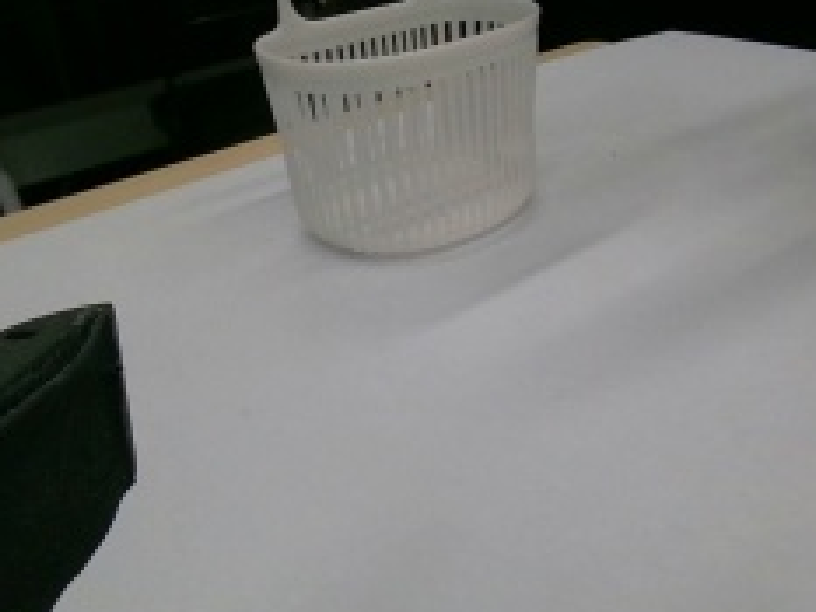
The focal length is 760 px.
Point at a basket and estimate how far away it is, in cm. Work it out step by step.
Location: (400, 127)
Opposite edges: (264, 82), (534, 82)
Apparent size = 534 - 264 = 270 px
Physical size ≈ 12.3 cm
Distance = focal length * physical size / apparent size = 760 * 12.3 / 270 = 34.6 cm
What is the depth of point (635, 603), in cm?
19.7
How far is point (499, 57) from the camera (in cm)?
33.0
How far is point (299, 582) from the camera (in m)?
0.211
